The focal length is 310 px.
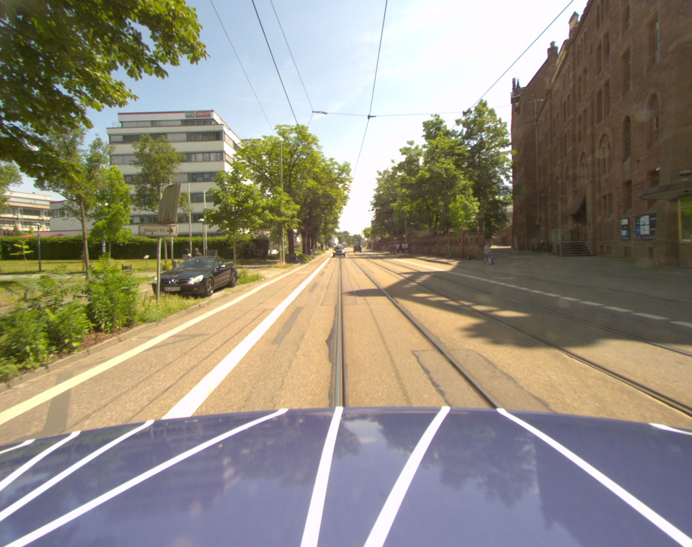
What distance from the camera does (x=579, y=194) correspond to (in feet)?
91.5

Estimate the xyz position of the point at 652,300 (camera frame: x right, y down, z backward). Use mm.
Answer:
(8439, 706, -8955)

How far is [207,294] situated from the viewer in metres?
10.1

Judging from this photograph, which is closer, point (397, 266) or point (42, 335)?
point (42, 335)

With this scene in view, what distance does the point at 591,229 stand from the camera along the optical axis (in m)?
24.7

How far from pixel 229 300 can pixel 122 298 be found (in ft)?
15.2

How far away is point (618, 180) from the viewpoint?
19.9m

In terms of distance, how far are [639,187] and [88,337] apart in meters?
24.3

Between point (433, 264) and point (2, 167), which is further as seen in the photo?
point (433, 264)

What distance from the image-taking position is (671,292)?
9826 mm

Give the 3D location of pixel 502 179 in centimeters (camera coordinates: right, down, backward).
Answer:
(2027, -1224, -4041)

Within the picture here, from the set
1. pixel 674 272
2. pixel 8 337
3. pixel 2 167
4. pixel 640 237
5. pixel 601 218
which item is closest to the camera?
pixel 8 337

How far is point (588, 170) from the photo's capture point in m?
26.6

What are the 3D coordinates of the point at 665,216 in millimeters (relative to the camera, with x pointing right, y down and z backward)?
(14257, -2580, -14189)

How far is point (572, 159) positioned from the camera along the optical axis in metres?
29.0

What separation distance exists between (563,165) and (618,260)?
17838mm

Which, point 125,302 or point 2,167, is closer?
point 2,167

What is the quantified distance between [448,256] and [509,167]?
22638mm

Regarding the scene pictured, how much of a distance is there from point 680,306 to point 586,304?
200 cm

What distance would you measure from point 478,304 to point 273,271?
16846 millimetres

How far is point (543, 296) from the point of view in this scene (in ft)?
32.6

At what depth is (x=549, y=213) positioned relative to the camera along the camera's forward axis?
39.0m

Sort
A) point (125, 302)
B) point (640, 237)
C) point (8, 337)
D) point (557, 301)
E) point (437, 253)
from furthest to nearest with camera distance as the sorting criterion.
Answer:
point (437, 253) > point (640, 237) > point (557, 301) > point (125, 302) > point (8, 337)
